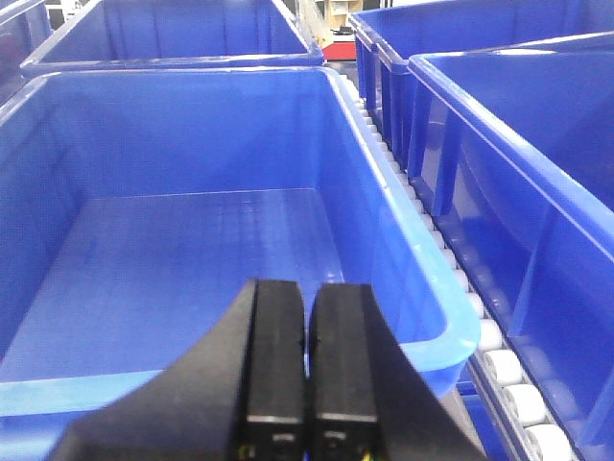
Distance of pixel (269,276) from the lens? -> 47.2 cm.
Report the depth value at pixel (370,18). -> 81.1 cm.
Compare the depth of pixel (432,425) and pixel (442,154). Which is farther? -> Pixel (442,154).
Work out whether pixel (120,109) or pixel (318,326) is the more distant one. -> Pixel (120,109).
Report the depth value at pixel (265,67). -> 53.4 cm.
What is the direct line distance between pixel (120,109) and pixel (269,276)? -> 25.3 cm.
